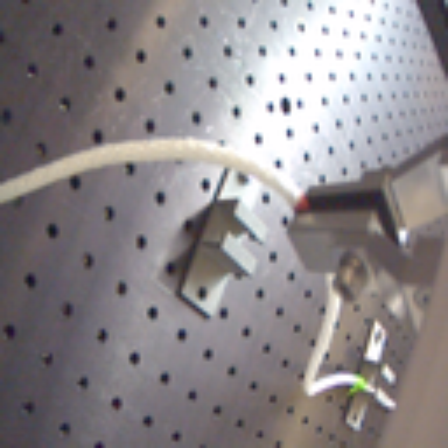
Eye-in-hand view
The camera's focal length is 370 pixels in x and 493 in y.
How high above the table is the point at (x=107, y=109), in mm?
Its height is 0 millimetres.
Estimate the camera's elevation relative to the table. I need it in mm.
The camera is at 213 millimetres.
